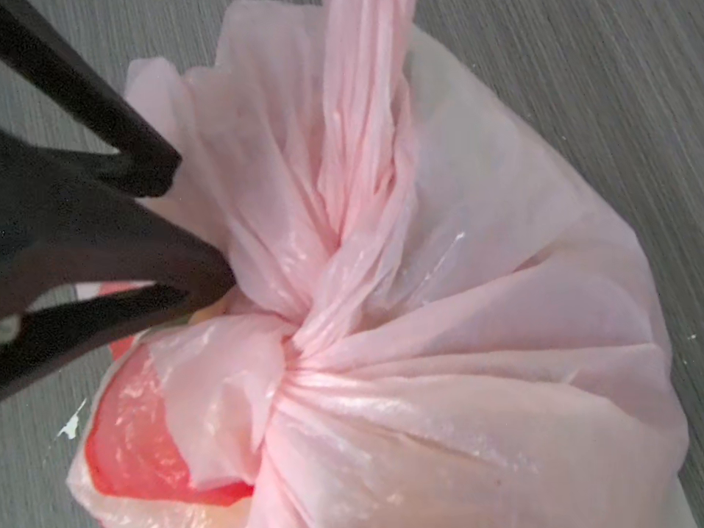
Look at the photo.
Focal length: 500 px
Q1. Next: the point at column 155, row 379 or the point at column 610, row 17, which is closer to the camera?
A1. The point at column 155, row 379.

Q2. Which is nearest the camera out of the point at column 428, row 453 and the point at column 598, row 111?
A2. The point at column 428, row 453 is nearer the lens.

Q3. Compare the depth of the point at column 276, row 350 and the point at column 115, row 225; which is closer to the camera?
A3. The point at column 115, row 225 sits closer.

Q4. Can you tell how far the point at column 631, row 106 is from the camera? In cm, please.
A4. The camera is 25.4 cm from the point at column 631, row 106.

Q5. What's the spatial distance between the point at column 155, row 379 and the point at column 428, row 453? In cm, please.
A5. 7.3 cm or so.

